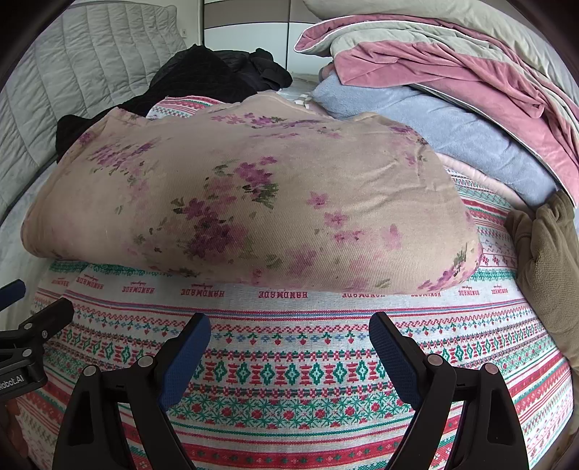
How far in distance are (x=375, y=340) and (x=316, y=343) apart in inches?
2.83

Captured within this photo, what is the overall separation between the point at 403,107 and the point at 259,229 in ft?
1.369

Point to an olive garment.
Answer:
(546, 260)

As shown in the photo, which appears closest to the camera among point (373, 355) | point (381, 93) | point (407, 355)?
point (407, 355)

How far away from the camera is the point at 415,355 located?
2.75 inches

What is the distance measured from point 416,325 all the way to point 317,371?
101mm

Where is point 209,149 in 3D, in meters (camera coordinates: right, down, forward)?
(-0.061, -0.075, 0.150)

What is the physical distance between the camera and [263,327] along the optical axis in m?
0.168

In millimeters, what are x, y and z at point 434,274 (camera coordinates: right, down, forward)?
(107, 19, 140)

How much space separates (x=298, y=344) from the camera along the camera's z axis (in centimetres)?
16.2

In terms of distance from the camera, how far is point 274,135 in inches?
6.93

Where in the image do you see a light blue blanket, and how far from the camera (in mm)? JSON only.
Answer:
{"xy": [452, 134], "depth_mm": 317}

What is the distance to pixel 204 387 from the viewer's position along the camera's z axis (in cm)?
13.4

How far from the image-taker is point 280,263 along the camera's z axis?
0.132 metres

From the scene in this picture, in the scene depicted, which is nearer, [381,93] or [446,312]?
[446,312]

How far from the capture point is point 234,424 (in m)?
0.120

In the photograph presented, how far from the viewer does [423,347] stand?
162mm

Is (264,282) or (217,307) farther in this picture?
(217,307)

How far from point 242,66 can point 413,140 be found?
2.246ft
